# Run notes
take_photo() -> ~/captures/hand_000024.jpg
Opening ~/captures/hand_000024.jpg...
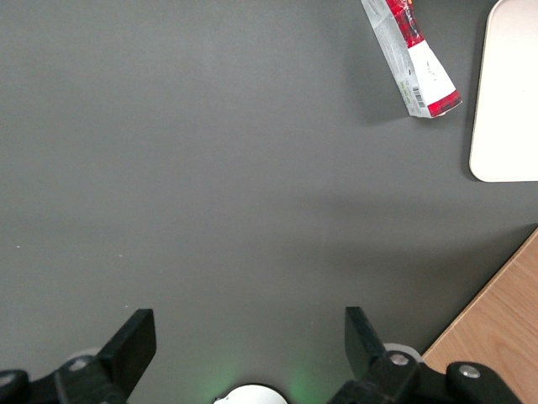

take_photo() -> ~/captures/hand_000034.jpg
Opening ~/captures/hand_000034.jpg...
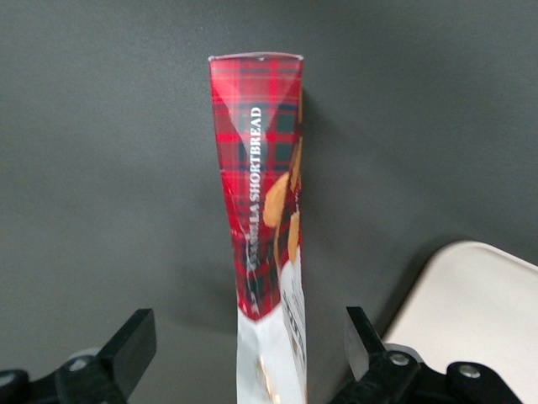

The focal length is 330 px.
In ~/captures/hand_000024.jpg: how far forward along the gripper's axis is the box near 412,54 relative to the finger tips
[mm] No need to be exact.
263 mm
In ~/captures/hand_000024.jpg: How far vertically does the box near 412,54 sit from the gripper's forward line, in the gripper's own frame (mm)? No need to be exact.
up 195 mm
